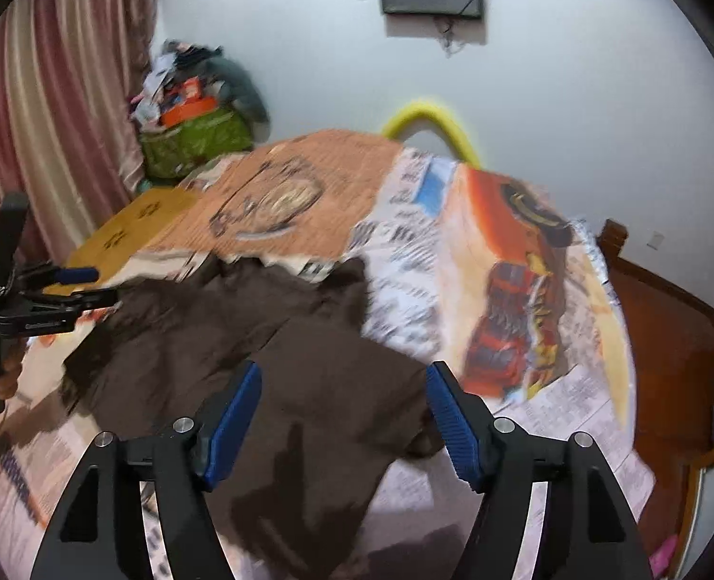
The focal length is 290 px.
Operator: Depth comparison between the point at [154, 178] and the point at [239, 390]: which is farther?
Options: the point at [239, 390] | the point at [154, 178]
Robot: the point at [154, 178]
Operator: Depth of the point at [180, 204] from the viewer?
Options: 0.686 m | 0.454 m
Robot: 0.686 m
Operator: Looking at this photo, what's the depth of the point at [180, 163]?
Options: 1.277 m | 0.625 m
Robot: 1.277 m
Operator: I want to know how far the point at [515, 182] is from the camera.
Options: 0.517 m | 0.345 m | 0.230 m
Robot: 0.517 m
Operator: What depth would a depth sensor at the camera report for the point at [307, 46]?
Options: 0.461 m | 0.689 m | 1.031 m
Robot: 1.031 m
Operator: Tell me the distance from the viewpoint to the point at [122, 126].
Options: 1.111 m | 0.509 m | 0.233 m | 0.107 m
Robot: 1.111 m
